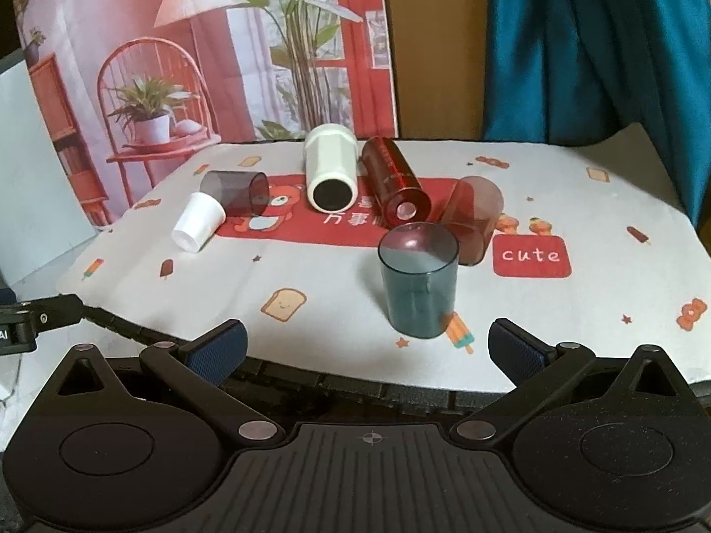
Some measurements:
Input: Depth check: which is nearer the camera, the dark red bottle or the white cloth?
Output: the white cloth
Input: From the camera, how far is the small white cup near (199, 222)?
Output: about 47.0 cm
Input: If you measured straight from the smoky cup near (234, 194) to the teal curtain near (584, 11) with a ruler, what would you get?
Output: about 59.0 cm
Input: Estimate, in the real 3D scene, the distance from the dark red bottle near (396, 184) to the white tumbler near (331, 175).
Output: about 8.8 cm
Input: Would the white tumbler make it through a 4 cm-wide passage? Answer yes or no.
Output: no
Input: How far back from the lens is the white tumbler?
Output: about 48.4 cm
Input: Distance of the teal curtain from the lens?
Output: about 41.1 cm
